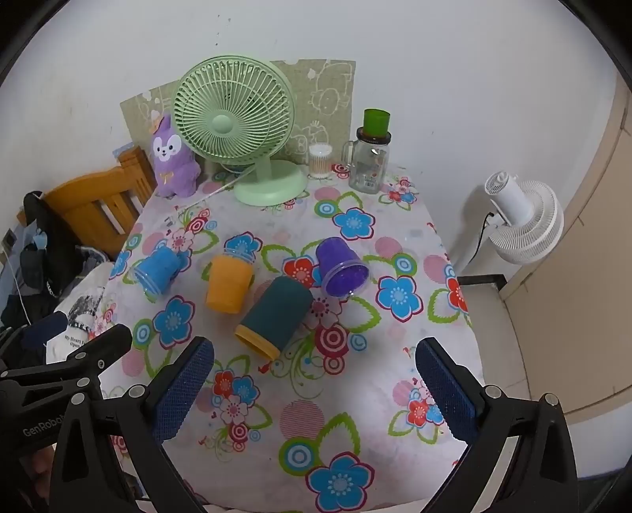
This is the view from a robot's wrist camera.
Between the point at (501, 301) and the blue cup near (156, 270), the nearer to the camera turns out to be the blue cup near (156, 270).
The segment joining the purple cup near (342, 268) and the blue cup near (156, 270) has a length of 30.4 centimetres.
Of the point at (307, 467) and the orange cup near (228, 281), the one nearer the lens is the point at (307, 467).
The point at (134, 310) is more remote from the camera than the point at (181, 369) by 28.1 centimetres.
